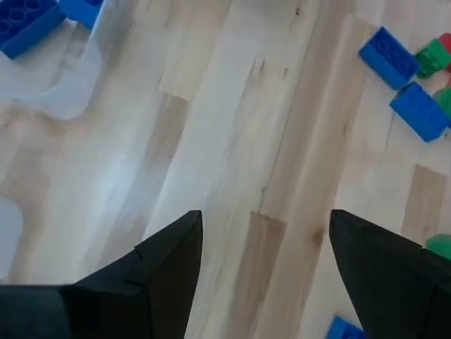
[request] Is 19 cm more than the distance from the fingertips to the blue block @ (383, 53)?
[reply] no
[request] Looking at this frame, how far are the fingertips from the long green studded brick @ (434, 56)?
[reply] 35.1 cm
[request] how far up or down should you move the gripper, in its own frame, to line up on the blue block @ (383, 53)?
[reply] up: 6.5 cm
